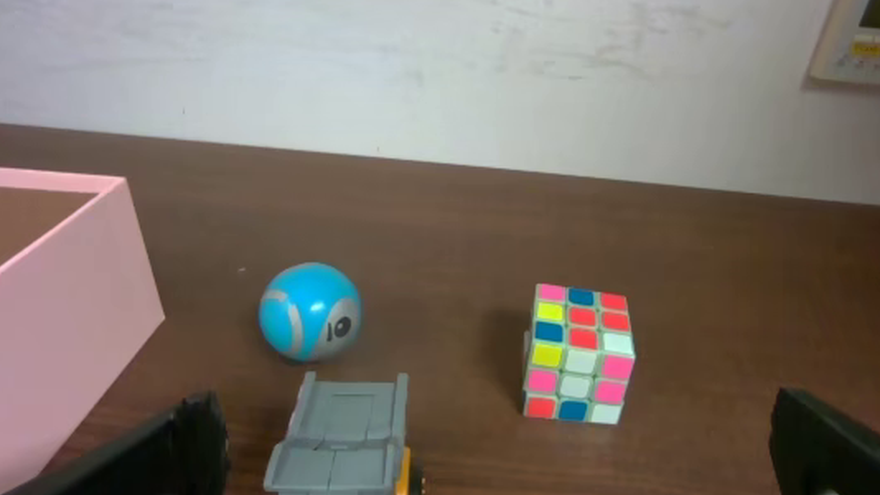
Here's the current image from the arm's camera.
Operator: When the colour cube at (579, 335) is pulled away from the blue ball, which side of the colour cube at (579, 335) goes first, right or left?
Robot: right
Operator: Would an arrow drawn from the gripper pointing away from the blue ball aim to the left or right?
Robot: right
